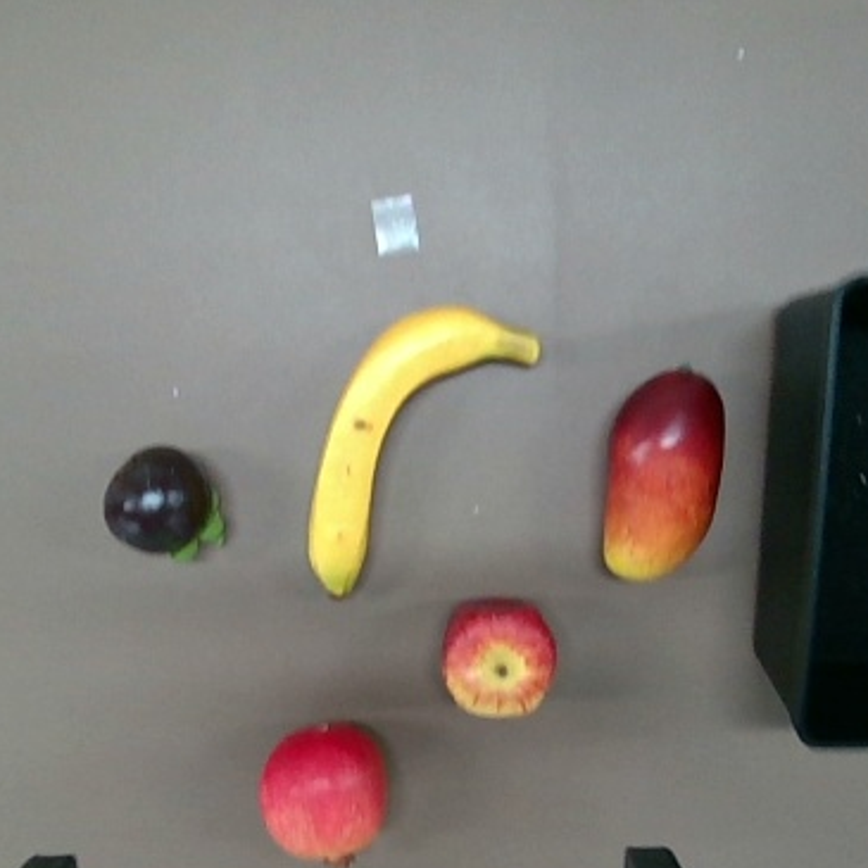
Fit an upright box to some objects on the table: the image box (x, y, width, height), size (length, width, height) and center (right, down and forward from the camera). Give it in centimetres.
red pomegranate: [259, 723, 129, 145], [7.5, 6.8, 7.0], [-6.4, 20.8, 53.7] cm

